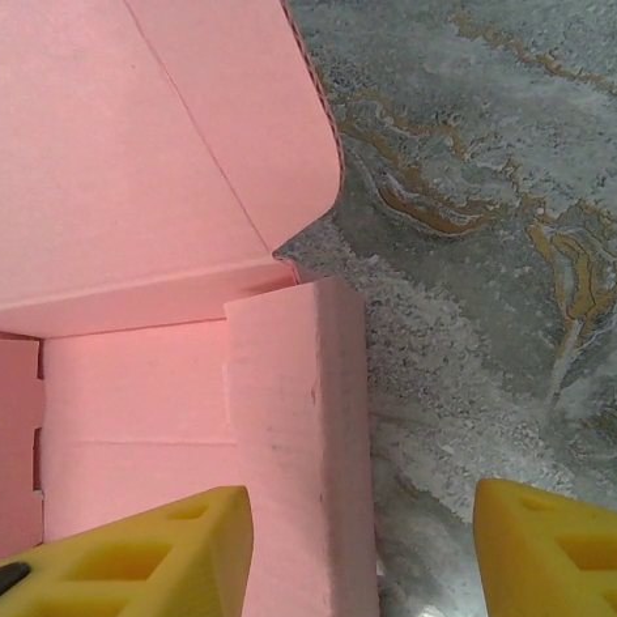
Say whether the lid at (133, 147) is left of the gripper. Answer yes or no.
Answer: Yes
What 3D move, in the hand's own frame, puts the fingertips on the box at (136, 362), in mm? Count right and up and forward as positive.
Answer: -82, -25, 94
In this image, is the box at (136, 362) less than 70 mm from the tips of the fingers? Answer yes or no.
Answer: No
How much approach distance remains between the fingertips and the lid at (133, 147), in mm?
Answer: 30
